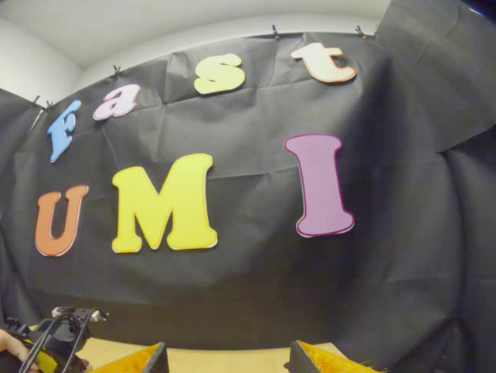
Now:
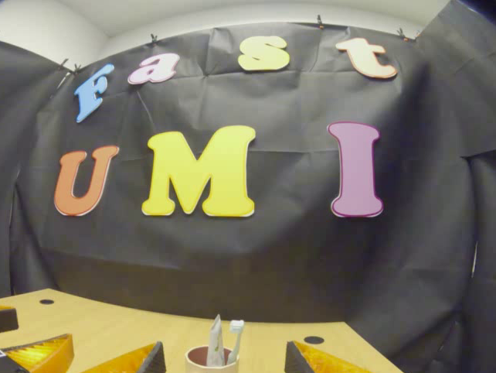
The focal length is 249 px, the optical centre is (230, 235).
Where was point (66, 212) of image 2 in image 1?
[46, 253]
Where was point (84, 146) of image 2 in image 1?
[58, 186]
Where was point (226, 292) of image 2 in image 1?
[201, 323]
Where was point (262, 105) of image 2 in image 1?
[219, 129]
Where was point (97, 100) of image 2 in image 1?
[67, 138]
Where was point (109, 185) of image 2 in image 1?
[82, 224]
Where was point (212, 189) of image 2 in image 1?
[175, 222]
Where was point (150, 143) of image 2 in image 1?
[114, 180]
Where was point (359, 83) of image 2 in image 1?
[317, 91]
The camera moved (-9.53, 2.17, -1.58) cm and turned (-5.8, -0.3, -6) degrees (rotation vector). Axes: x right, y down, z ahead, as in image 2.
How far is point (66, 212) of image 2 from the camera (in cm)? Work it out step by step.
In image 1: (46, 253)
Lens distortion: too large to triangulate
Depth: about 84.3 cm
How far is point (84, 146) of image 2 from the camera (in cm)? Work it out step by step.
In image 1: (58, 186)
Lens distortion: too large to triangulate
Depth: about 88.0 cm
